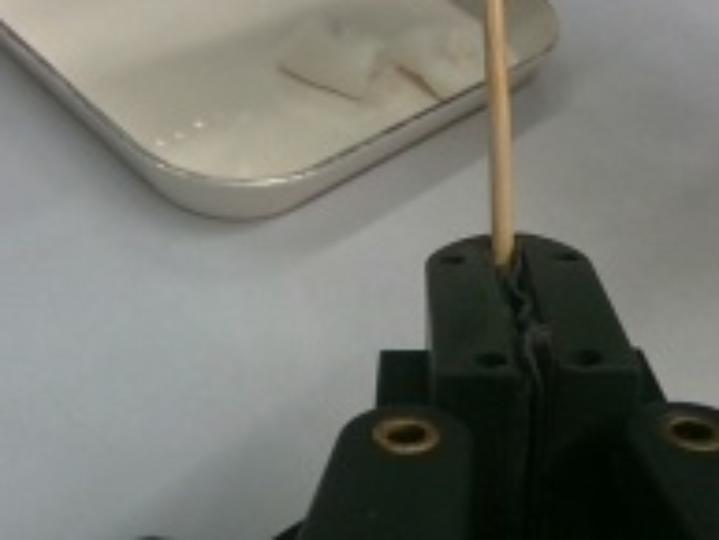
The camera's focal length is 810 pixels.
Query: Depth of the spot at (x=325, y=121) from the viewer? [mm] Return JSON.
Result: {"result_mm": 232}
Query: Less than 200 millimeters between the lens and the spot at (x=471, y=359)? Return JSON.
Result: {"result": true}
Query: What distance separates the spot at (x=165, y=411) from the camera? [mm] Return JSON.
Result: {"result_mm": 166}
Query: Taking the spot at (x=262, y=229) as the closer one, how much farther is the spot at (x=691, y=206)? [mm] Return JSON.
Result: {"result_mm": 32}
